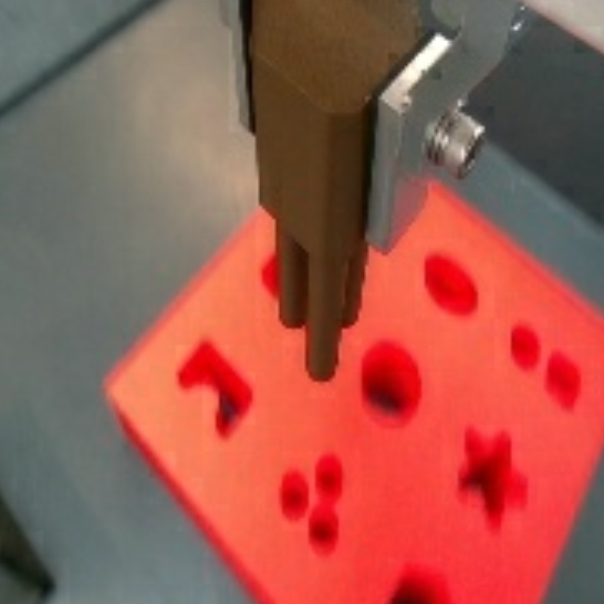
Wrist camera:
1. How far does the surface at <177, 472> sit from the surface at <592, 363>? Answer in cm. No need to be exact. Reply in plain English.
From the surface at <592, 363> to the surface at <177, 472> it is 25 cm.
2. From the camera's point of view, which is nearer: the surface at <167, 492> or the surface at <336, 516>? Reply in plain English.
Looking at the surface at <167, 492> and the surface at <336, 516>, the camera sits closer to the surface at <336, 516>.
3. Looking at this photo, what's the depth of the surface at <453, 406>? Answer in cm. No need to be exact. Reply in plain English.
Along the camera's viewing axis, the surface at <453, 406> is 30 cm out.
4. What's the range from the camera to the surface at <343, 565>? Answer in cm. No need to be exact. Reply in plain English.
In this image, the depth of the surface at <343, 565> is roughly 26 cm.
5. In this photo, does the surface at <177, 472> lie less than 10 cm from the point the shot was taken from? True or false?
False
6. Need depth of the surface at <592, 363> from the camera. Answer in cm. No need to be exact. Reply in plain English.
In camera coordinates, the surface at <592, 363> has a depth of 31 cm.
